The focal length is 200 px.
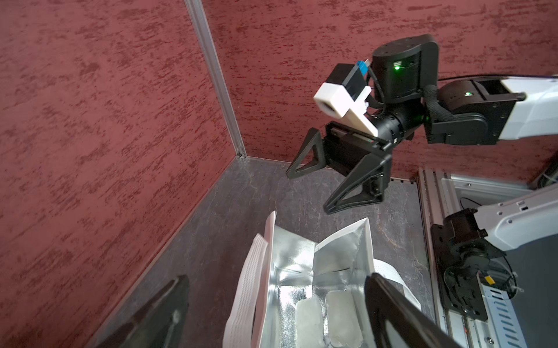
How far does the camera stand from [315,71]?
610 millimetres

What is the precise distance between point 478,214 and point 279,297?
43.1 centimetres

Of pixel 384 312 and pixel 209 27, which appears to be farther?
pixel 209 27

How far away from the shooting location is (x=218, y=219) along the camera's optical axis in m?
0.662

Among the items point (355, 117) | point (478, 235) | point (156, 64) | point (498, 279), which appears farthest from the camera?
point (156, 64)

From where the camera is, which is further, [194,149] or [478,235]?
[194,149]

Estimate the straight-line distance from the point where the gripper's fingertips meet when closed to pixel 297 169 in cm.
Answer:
20.8

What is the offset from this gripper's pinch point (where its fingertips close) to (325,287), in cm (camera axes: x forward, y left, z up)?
(36.0, -11.2, -20.0)

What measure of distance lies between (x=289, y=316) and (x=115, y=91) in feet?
2.051

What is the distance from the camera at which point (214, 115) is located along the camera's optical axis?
0.778 metres

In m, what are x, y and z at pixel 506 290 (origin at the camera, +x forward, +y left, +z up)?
(0.413, -0.487, -0.233)

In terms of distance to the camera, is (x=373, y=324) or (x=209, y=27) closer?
(x=373, y=324)

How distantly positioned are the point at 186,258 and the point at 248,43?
2.150 feet

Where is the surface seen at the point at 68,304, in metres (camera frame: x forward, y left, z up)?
(0.437, 0.466, -0.276)

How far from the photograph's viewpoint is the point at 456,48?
0.459 meters

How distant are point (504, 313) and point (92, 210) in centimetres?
89.8

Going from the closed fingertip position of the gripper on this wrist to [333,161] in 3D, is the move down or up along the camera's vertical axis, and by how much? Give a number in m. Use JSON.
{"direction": "up", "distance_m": 0.068}

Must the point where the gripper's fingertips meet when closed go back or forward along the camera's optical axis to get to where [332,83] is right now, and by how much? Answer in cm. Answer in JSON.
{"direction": "forward", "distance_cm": 11.4}

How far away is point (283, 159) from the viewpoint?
0.902 meters

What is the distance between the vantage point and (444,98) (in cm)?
24.6

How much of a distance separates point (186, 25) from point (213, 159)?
16.89 inches

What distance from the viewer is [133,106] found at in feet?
1.635

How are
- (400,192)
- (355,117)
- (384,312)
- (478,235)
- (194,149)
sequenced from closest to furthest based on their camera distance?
1. (384,312)
2. (355,117)
3. (478,235)
4. (400,192)
5. (194,149)

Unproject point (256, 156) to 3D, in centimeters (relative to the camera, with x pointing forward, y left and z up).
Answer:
(95.7, 9.8, 7.3)

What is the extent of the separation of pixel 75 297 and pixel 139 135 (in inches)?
14.94

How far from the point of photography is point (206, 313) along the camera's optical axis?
0.467 meters

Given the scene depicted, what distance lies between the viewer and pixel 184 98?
2.093 feet
